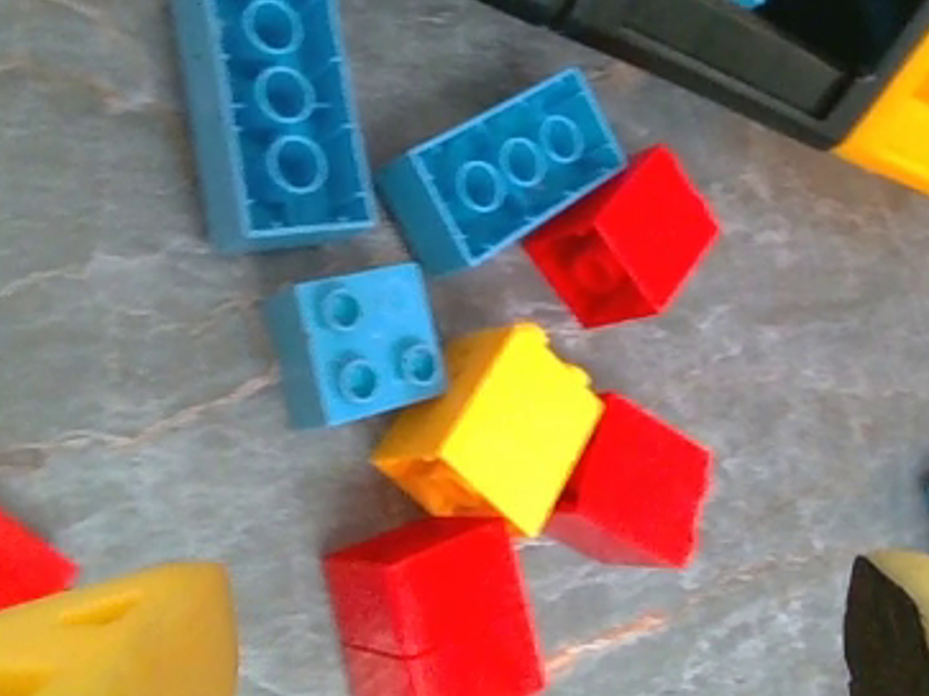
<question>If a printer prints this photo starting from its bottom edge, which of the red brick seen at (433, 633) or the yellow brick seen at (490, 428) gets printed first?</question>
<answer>The red brick.</answer>
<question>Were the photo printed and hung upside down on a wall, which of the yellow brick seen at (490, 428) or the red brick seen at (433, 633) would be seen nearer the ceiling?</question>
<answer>The red brick.</answer>
